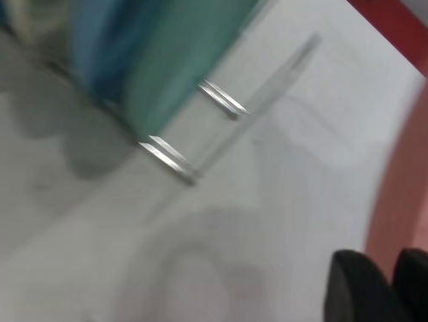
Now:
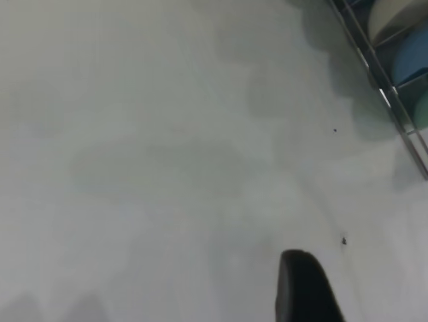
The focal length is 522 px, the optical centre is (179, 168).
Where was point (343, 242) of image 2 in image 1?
out of view
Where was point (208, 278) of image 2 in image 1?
out of view
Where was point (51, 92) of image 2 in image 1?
out of view
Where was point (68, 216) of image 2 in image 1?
out of view
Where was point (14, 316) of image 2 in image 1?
out of view
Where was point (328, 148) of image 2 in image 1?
[35, 213]
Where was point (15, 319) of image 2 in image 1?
out of view
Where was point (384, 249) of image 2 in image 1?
[149, 301]
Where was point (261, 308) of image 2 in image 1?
out of view
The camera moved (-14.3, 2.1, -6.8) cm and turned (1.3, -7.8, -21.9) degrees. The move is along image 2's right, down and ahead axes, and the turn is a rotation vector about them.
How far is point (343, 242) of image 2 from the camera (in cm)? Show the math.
In image 1: out of view, so can't triangulate
Depth ≈ 33.4 cm
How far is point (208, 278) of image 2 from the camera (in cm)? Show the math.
In image 1: out of view, so can't triangulate
Depth ≈ 26.9 cm
